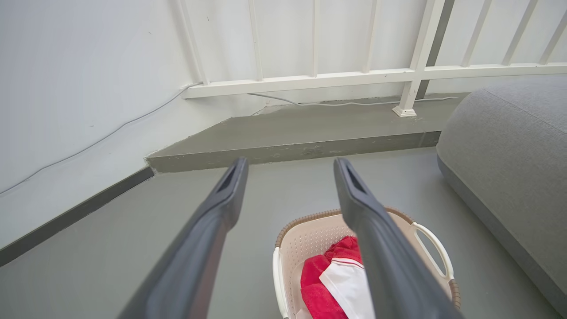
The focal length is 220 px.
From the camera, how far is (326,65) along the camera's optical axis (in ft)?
3.305

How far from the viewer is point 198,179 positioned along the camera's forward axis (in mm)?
770

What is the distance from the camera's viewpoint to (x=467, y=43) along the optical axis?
0.936 metres

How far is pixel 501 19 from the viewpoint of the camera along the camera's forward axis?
30.50 inches

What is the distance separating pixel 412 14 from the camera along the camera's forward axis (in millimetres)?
903

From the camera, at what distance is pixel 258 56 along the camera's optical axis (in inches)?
28.32

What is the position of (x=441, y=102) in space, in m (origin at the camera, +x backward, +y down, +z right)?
(-0.979, -0.227, 0.733)

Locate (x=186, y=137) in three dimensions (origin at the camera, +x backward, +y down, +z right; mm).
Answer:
(-844, -58, -376)

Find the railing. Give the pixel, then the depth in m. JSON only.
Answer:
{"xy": [310, 82], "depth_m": 0.779}

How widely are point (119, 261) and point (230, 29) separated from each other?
819mm

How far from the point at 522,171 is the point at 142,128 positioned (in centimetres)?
98.8

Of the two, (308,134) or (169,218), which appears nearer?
(169,218)

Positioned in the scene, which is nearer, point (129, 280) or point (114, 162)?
point (129, 280)

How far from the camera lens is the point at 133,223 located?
2.073ft

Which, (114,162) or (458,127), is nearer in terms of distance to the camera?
(458,127)

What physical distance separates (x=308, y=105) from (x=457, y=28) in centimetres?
72.1

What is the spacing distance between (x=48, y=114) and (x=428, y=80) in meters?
1.410

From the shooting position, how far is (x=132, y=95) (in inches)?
25.37
